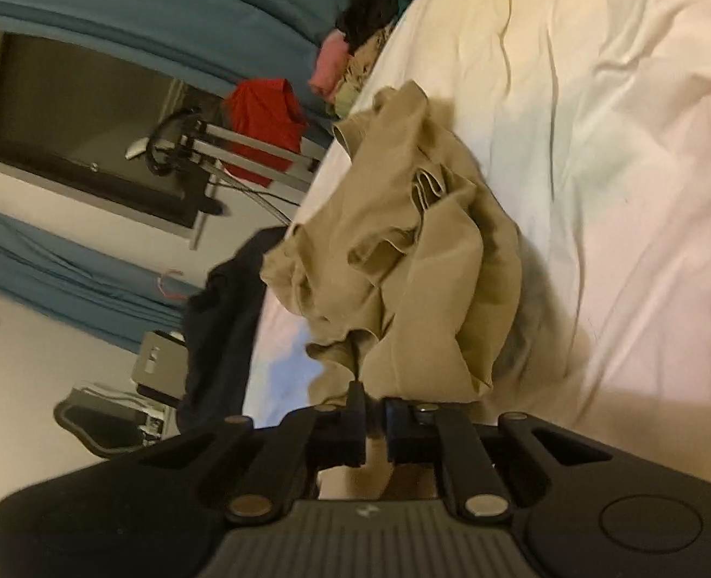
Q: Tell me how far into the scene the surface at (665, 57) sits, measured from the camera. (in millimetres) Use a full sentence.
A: Seen from the camera, the surface at (665, 57) lies at a depth of 135mm.
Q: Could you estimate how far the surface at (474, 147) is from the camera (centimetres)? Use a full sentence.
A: The surface at (474, 147) appears at a camera distance of 27.2cm.
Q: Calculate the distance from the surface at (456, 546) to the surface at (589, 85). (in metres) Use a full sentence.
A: The real-world distance between the surface at (456, 546) and the surface at (589, 85) is approximately 0.242m.
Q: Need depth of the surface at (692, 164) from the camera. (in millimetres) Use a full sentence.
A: Looking through the camera, the surface at (692, 164) is about 121mm away.
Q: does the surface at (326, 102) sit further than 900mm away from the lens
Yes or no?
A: yes
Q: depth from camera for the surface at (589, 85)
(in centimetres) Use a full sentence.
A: Measured from the camera, the surface at (589, 85) is 18.6cm away.
